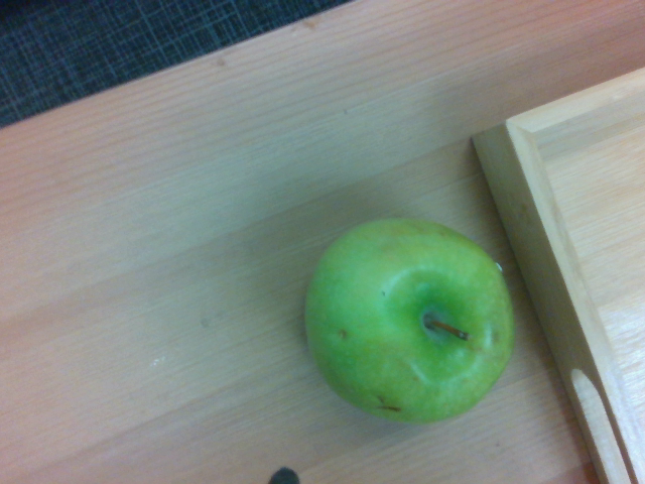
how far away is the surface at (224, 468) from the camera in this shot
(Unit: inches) 9.0
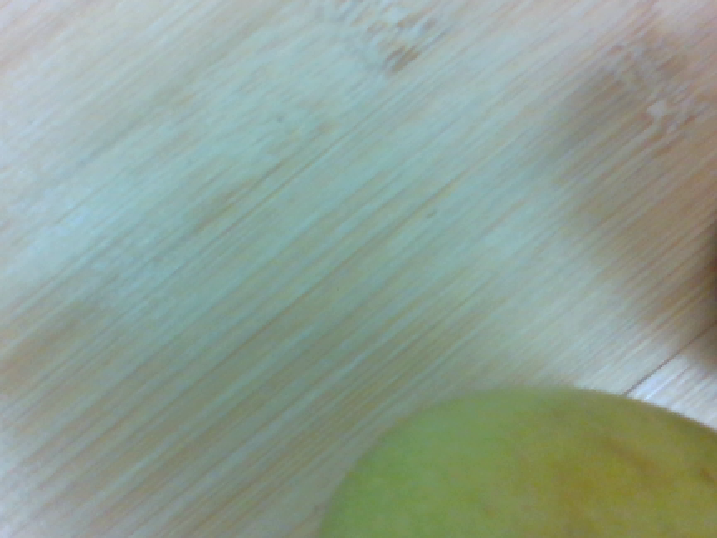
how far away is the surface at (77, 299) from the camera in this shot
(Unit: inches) 6.1
